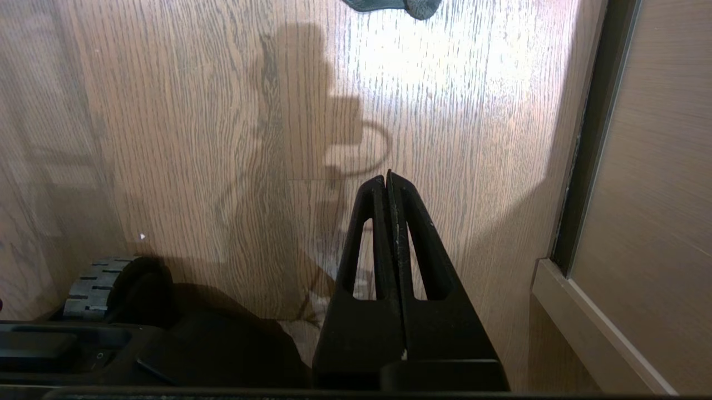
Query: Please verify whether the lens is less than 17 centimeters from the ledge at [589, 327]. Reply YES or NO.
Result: NO
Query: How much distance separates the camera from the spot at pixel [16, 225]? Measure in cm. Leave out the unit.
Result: 50.8
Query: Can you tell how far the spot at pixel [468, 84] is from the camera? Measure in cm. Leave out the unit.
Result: 43.1
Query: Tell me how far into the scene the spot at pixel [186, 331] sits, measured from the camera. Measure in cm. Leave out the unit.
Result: 44.3
